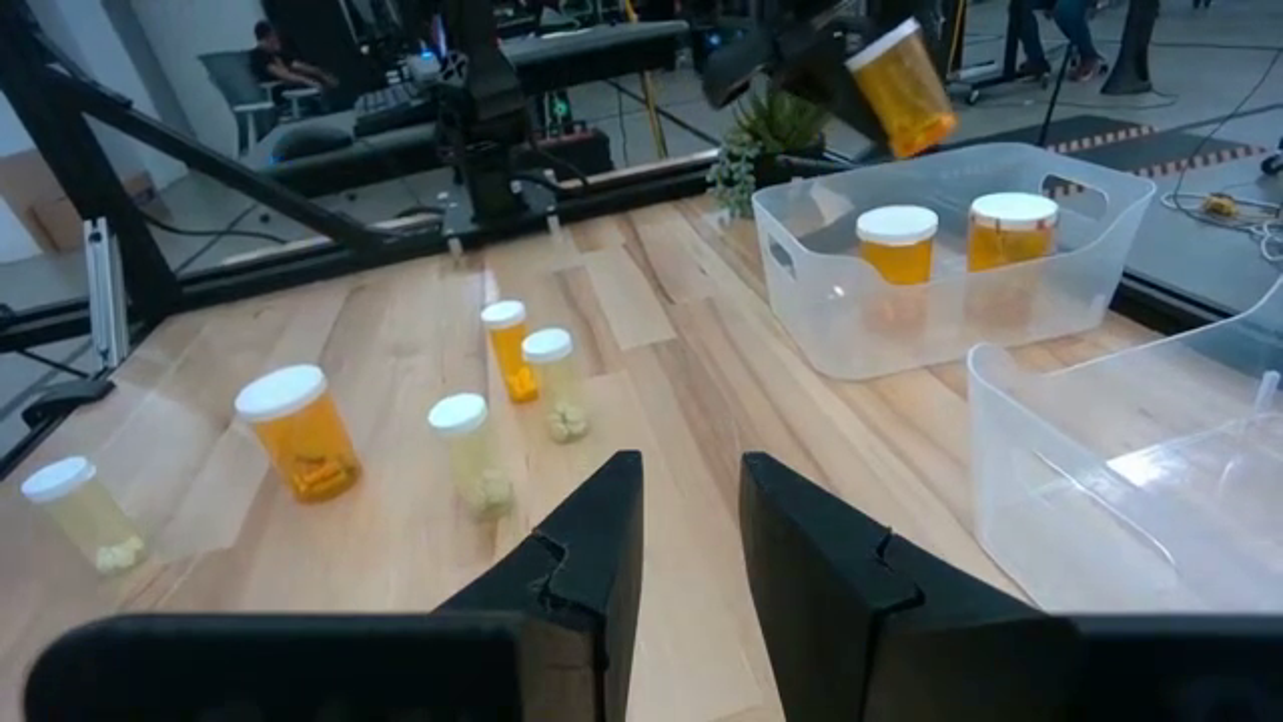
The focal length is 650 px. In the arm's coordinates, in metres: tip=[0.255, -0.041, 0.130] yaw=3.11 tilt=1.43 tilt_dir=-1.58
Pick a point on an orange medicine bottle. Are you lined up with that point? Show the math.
Orange medicine bottle: at (907, 91)
Spot straight below the gripper: below the image
Offset right in the image ≈ 0.144 m
Offset up in the image ≈ 0.313 m
Image right, in the arm's axes = (cos(yaw), sin(yaw)) = (cos(3.11), sin(3.11)) = (-1.000, 0.032)
Image up, in the arm's axes = (-sin(yaw), cos(yaw)) = (-0.032, -1.000)
Move = offset right · image right + offset up · image up = 0.144 · (-1.000, 0.032) + 0.313 · (-0.032, -1.000) = (-0.154, -0.308) m
New position = tip + move = (0.255, -0.041) + (-0.154, -0.308) = (0.101, -0.349) m
Distance to move = √((-0.154)² + (-0.308)²) = 0.344 m
Lined up (within 0.02 m)? 0.344 ≥ 0.02, so no
